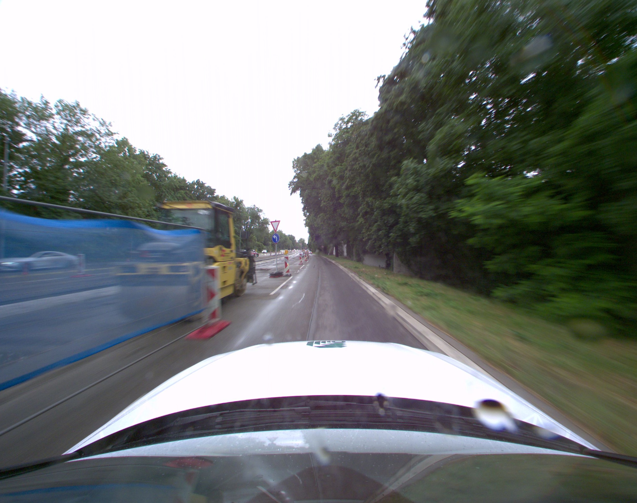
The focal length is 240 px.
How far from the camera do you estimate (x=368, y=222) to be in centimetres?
1673

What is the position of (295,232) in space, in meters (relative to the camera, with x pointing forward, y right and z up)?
(15.03, -1.71, 1.09)

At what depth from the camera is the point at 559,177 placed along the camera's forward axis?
15.9 feet

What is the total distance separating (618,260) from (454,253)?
8984mm

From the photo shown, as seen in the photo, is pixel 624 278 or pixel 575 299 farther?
pixel 624 278

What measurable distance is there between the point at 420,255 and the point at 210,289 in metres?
13.8

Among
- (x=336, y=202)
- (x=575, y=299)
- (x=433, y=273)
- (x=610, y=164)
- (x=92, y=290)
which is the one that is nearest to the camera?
(x=92, y=290)

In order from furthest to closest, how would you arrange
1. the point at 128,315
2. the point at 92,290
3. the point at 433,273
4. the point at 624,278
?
1. the point at 433,273
2. the point at 624,278
3. the point at 128,315
4. the point at 92,290

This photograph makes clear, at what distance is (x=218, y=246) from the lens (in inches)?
258

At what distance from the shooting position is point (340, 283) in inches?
435

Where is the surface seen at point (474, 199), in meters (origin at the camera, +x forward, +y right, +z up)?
(6.93, 4.40, 1.46)

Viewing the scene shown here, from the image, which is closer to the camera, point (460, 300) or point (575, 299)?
point (575, 299)

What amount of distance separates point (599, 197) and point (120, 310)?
944 centimetres

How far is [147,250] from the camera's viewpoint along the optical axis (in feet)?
11.1

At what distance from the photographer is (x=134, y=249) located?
124 inches

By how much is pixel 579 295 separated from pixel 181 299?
8.21 m

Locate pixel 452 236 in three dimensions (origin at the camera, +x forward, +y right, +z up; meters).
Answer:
(14.42, 7.83, 0.79)

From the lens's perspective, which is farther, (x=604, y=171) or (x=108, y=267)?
(x=604, y=171)

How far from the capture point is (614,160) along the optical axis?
12.5 feet

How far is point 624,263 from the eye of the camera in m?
5.18

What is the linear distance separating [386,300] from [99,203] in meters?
36.9

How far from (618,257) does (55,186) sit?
1405 inches

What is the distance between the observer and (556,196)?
5312mm
